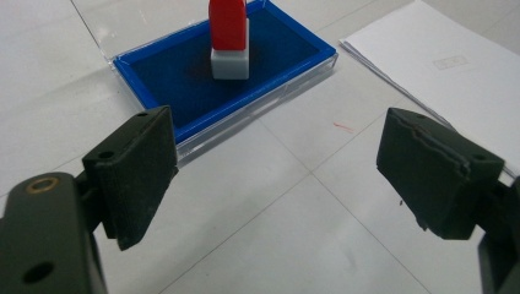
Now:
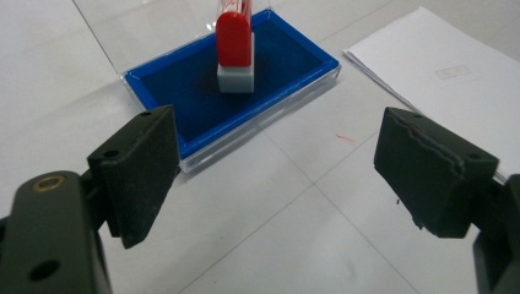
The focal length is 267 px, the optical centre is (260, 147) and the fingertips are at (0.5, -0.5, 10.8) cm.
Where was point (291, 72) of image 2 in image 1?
[287, 60]
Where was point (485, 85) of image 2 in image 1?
[482, 75]
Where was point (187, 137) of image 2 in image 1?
[178, 124]
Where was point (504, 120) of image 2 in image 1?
[503, 112]
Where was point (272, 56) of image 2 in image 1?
[268, 44]
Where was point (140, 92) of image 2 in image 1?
[130, 78]
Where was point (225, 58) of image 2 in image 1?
[218, 43]
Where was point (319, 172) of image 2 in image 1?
[316, 160]
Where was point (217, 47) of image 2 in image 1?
[211, 32]
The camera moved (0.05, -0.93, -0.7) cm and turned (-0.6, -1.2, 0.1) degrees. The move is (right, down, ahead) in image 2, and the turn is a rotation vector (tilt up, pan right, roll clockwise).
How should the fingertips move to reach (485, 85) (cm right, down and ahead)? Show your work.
Match in image 1: (482, 75)
Lens distortion: small
Corrected for the turn = (482, 75) rotated by (0.6, 1.2, -0.1) degrees = (492, 70)
Shift in y = 70 − 85 = -15 px
Pixels from centre = 70 − 147 = -77 px
Depth = (focal length × move down − pixels from centre × move ahead) / shift = (267 × (-0.93) − (-77) × (-0.7)) / (-15) = (-248.31 − 53.9) / (-15) = -302.21 / (-15) = 20.1 cm
Right of the camera ≈ 17.1 cm
Down from the camera ≈ -4.7 cm
Offset = (right, down, depth) − fingertips = (17.1, -4.7, 20.1) − (0.5, -0.5, 10.8) = (16.6, -4.2, 9.3) cm
Between the fingers? no
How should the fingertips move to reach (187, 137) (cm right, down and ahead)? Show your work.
Match in image 1: (178, 124)
Lens distortion: small
Corrected for the turn = (178, 124) rotated by (0.6, 1.2, -0.1) degrees = (184, 121)
Shift in y = 121 − 137 = -16 px
Pixels from centre = 121 − 147 = -26 px
Depth = (focal length × move down − pixels from centre × move ahead) / shift = (267 × (-0.93) − (-26) × (-0.7)) / (-16) = (-248.31 − 18.2) / (-16) = -266.51 / (-16) = 16.7 cm
Right of the camera = (x − centre x) × depth / focal length = (187 − 260) × 16.7 / 267 = -4.6 cm
Down from the camera = (y − centre y) × depth / focal length = (137 − 147) × 16.7 / 267 = -0.6 cm
Offset = (right, down, depth) − fingertips = (-4.6, -0.6, 16.7) − (0.5, -0.5, 10.8) = (-5.1, -0.1, 5.9) cm
Between the fingers? no
